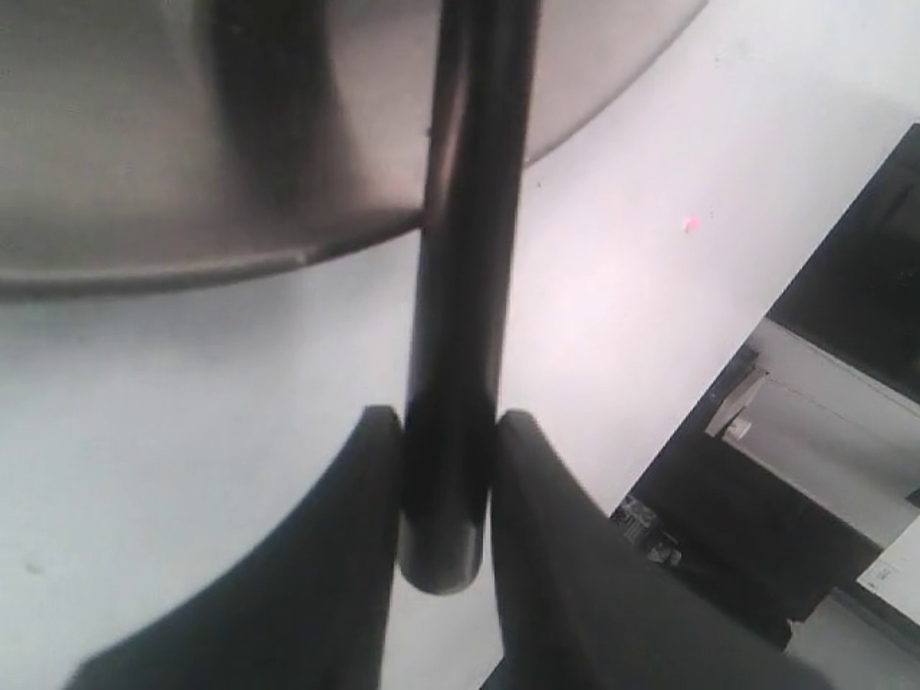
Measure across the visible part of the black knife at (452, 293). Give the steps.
Physical span ≈ 1.4 cm
Endpoints: (417, 290), (506, 299)
Span in the image = √((506 − 417)² + (299 − 290)²) = 89 px
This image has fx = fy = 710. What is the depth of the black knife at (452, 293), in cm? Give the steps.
Distance = focal length × physical span / span in the image = 710 × 1.4 / 89 = 11.2 cm
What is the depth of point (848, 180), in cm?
48.8
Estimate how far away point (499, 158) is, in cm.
10.1
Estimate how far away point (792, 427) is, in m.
2.66
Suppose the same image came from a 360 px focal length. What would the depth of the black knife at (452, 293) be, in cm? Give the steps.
Distance = focal length × physical span / span in the image = 360 × 1.4 / 89 = 5.7 cm
